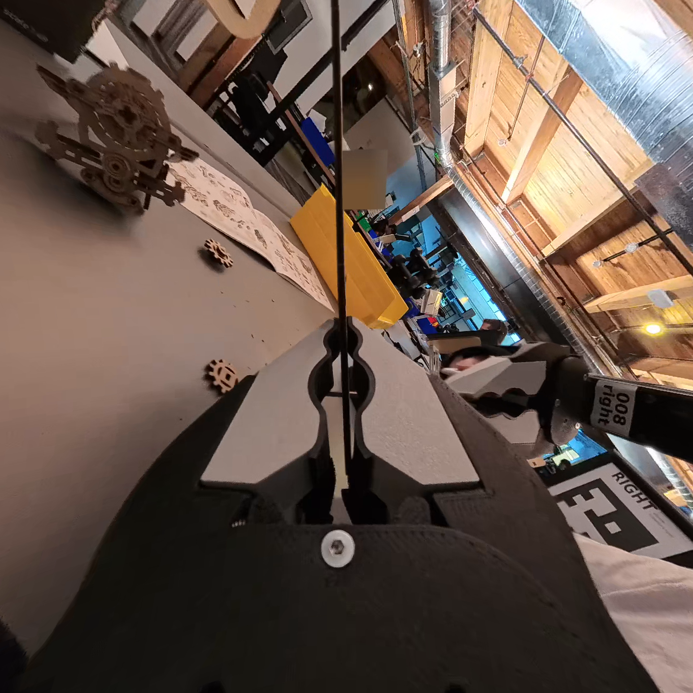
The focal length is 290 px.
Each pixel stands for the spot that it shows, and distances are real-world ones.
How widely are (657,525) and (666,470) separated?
22.033 feet

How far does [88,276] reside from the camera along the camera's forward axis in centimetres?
15.2

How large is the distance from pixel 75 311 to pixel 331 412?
0.712 ft

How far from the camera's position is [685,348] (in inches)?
159.95

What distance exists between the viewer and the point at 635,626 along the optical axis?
0.24 meters

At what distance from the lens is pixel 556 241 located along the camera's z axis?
4.68m

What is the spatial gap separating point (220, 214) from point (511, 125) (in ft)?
19.88

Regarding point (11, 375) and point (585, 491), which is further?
point (585, 491)

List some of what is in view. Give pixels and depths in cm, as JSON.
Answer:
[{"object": "yellow plastic bin", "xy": [360, 270], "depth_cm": 56.1}]

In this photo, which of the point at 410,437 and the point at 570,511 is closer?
the point at 410,437

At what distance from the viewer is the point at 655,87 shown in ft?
5.66

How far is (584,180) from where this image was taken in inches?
154.32

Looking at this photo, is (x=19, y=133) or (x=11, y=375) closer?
(x=11, y=375)

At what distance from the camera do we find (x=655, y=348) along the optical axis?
457.4 centimetres

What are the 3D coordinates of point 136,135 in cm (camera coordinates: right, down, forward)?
(-12.8, -12.9, 17.7)

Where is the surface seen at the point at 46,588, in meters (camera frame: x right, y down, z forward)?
(-0.088, 0.071, 0.086)

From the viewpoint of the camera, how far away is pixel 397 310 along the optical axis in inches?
29.19

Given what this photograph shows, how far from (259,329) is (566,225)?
6283 millimetres
